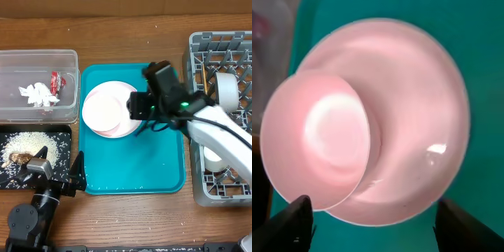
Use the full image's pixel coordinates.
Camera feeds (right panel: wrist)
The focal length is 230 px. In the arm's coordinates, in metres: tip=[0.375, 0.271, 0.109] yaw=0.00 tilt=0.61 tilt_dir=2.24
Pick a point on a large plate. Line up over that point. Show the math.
Large plate: pixel (414, 105)
Spot straight below the gripper: (423, 171)
Error right in the image ≈ -0.009 m
Error up in the image ≈ 0.057 m
Image right, in the arm's axes = (cos(yaw), sin(yaw)) = (cos(0.00), sin(0.00)) = (1.000, 0.000)
Image up, in the arm's axes = (-sin(yaw), cos(yaw)) = (0.000, 1.000)
Move = error right × image right + error up × image up = -0.009 × (1.000, 0.000) + 0.057 × (0.000, 1.000) = (-0.009, 0.057) m
New position = tip + move = (0.375, 0.271) + (-0.009, 0.057) = (0.366, 0.328) m
Length of the move = √((-0.009)² + 0.057²) = 0.058 m
Lined up to begin with (within 0.02 m)? 0.058 ≥ 0.02, so no
